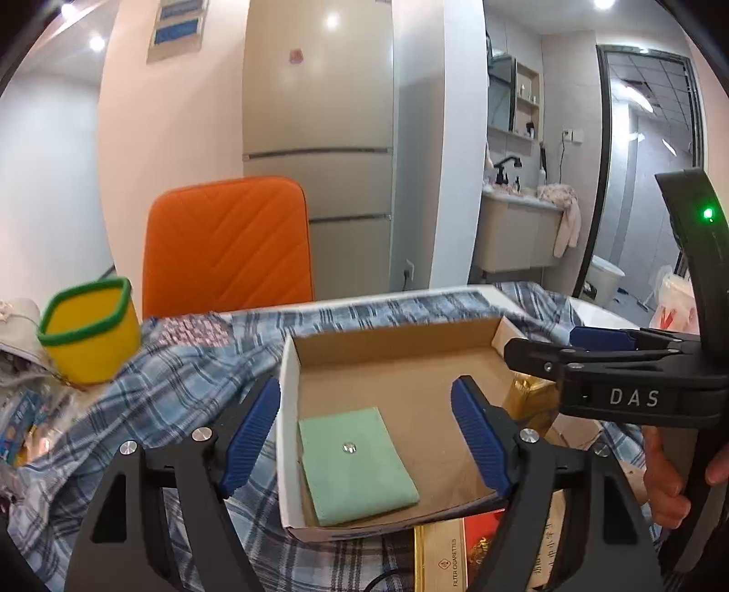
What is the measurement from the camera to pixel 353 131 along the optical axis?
2.656 ft

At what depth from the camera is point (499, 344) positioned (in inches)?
11.82

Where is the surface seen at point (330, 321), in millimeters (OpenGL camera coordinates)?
(-42, -22, -354)

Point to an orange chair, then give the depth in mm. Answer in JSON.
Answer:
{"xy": [227, 246], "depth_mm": 429}

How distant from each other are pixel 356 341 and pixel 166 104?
1518mm

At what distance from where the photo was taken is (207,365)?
9.92 inches

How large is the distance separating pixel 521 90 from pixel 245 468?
87.42 inches

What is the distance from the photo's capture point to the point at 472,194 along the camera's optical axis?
3.740ft

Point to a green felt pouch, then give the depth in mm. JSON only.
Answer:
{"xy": [356, 460], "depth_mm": 182}

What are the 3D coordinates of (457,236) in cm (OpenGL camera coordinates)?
(43.9, 31.2, -122.3)

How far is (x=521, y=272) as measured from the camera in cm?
203.5

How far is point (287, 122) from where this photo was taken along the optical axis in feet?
2.405

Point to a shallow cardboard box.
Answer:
[290,387]

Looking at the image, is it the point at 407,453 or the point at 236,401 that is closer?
the point at 407,453

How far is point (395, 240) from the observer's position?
5.209 ft

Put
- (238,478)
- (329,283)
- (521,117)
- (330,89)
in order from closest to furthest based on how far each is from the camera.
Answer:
(238,478), (330,89), (329,283), (521,117)

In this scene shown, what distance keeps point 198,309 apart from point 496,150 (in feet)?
6.146

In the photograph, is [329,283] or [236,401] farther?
[329,283]

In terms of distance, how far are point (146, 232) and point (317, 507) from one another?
0.552 meters

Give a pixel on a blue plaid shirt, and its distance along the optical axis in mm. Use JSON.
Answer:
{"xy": [182, 378], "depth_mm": 216}

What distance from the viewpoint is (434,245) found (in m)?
1.213

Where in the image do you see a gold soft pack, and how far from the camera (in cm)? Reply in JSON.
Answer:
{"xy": [531, 396], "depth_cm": 14.6}
